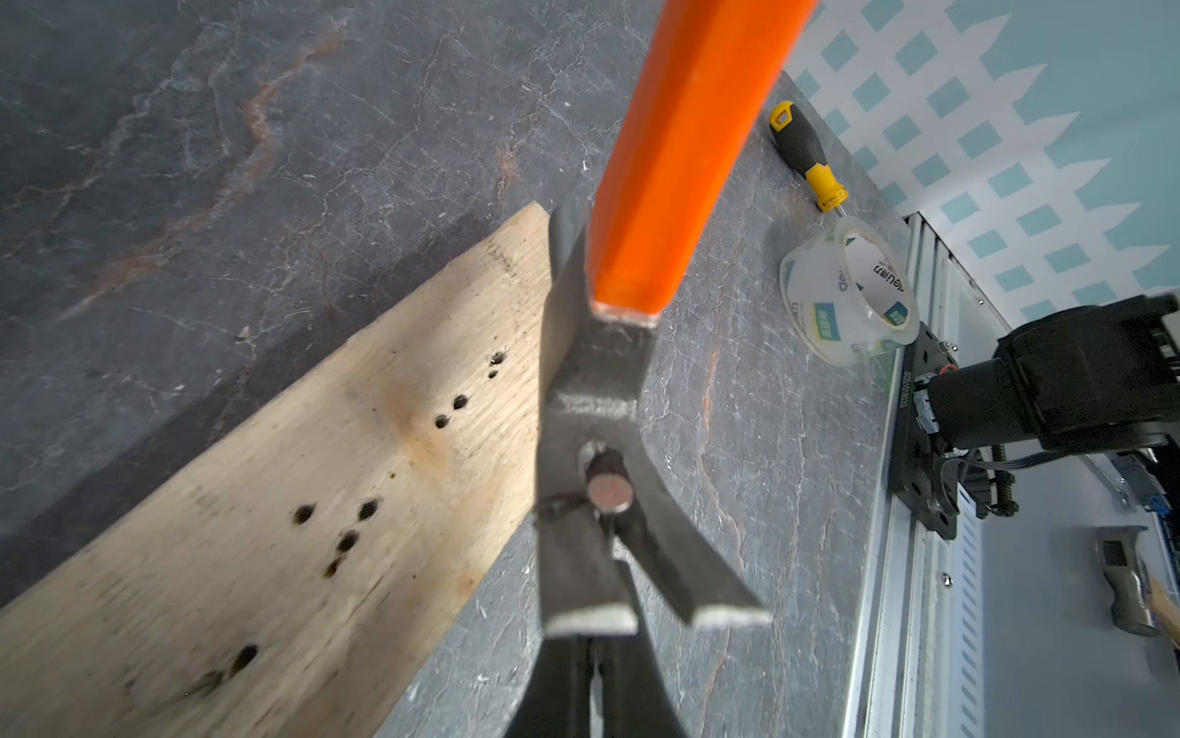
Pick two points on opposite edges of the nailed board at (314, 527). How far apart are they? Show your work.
True span ~ 7.9 cm
Edges: (237, 428), (421, 664)
Span in pixels = sqrt((421 - 237)**2 + (664 - 428)**2) = 299 px
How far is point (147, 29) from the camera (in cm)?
17.1
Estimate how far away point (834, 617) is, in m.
0.247
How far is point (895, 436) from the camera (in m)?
0.344
